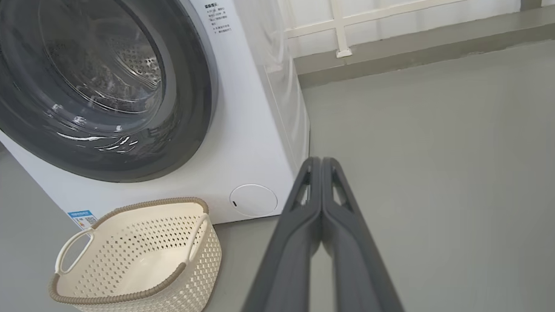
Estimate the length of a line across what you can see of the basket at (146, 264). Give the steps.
True size ≈ 30.5 cm
Edges: (52, 278), (220, 254)
Size in the image = √((220 - 52)² + (278 - 254)²) = 170 px
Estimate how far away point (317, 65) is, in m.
1.257
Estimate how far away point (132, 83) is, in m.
0.553
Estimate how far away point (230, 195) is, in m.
0.637
